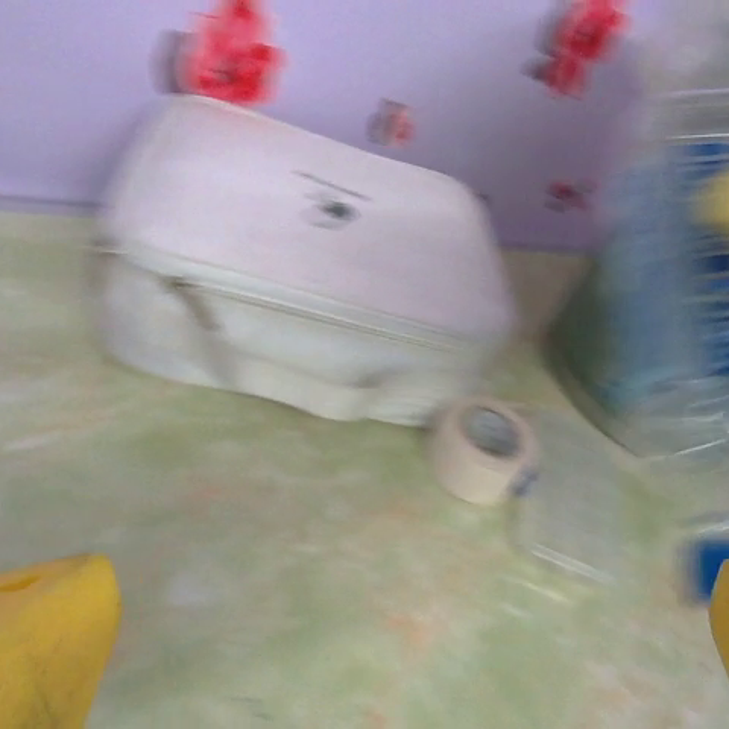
Prompt: Can you tell how far the small tape roll at [483, 447] is from the camera?
Response: 38.4 centimetres

Prompt: The white case at [283, 265] less wide than 50 centimetres?
Response: yes

Prompt: Distance from the small tape roll at [483, 447] to the white case at [283, 265]?
Response: 16.8 centimetres

